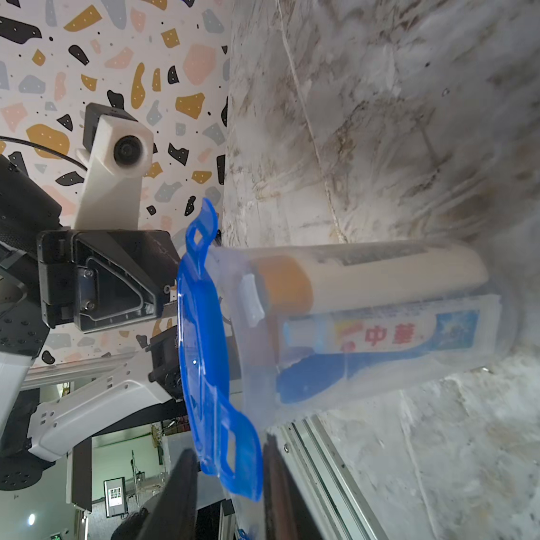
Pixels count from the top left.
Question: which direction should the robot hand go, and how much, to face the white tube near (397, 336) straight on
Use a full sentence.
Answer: To face the white tube near (397, 336) head-on, the hand should translate 7 cm right and 0 cm up.

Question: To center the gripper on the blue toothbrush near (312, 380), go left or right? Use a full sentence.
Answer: In this image, the blue toothbrush near (312, 380) sits on the gripper's right.

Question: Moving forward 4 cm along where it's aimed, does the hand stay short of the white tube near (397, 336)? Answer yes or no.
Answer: Yes.

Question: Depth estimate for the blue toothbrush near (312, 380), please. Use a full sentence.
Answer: The blue toothbrush near (312, 380) is at a depth of 13 cm.

